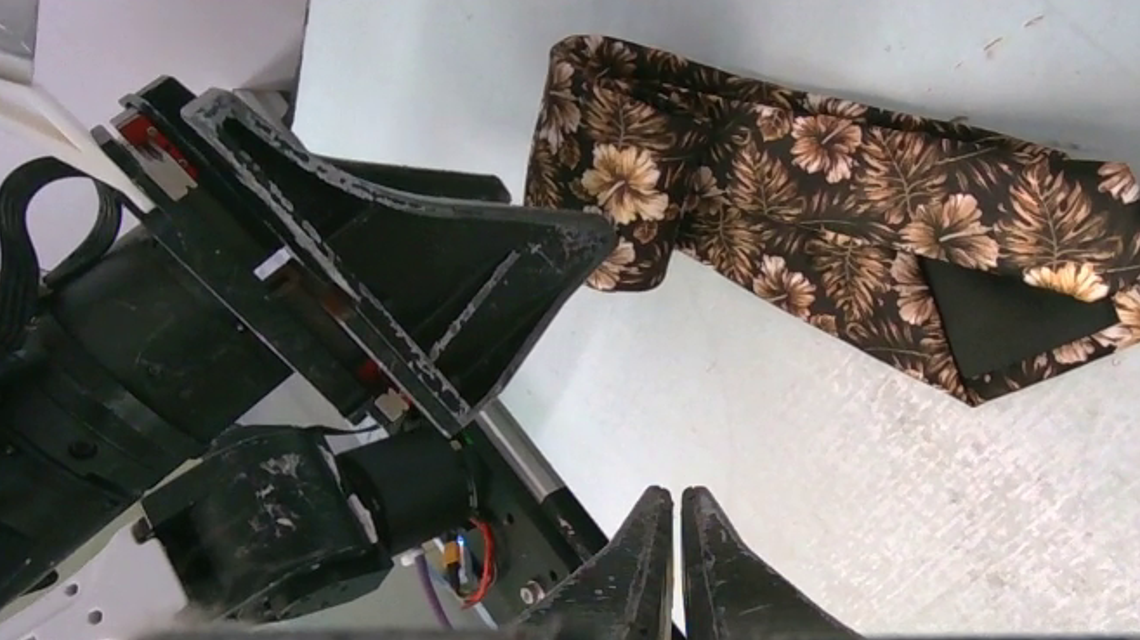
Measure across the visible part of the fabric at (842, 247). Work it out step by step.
Real size ≈ 7.1 cm
Edge pixels: (822, 329), (877, 110)
Size in pixels = √((877 - 822)² + (329 - 110)²) = 226 px
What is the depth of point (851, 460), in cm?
27.1
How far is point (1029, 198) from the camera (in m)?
0.19
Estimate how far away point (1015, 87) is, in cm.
20.4
